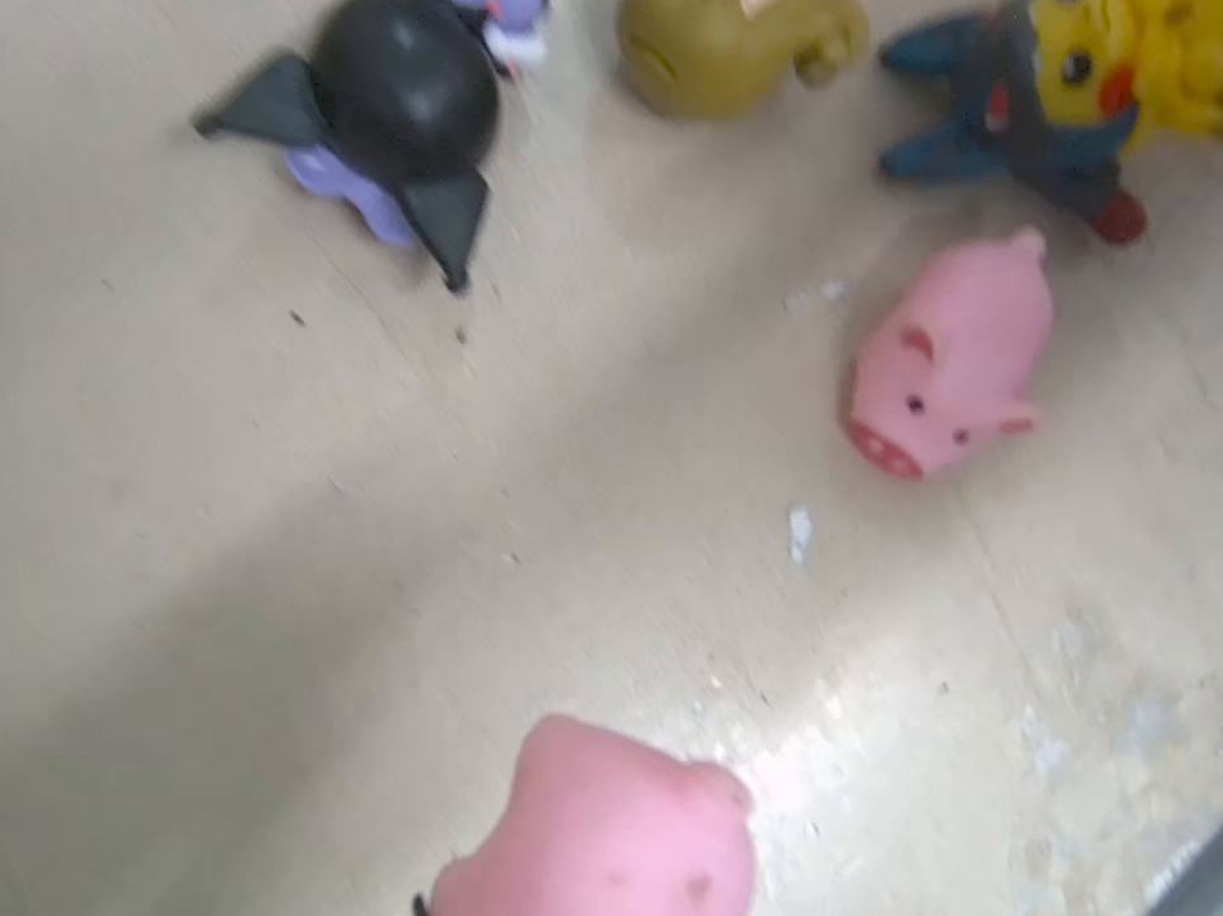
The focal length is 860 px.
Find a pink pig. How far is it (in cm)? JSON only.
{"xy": [945, 366], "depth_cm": 16.8}
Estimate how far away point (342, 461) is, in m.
0.175
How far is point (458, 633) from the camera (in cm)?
17.5
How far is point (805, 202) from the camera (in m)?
0.195
